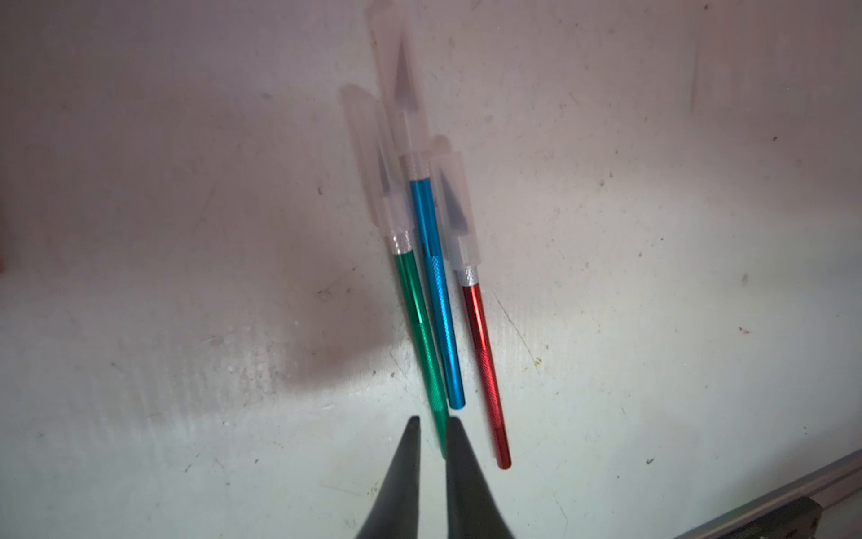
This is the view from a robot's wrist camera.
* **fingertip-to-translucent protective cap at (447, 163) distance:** 87 millimetres
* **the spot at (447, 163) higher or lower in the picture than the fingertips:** higher
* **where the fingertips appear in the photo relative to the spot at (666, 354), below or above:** below
